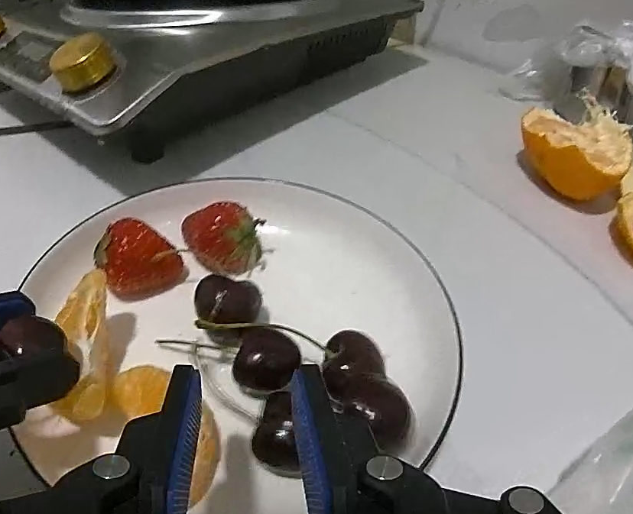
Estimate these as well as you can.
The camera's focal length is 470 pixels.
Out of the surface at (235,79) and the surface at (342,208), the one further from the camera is the surface at (235,79).
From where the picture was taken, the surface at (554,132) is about 12.6 in away.
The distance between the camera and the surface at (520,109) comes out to 17.9 in.
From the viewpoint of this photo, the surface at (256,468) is 6.2 in away.
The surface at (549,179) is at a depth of 12.8 in.
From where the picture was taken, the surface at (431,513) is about 2.7 in away.
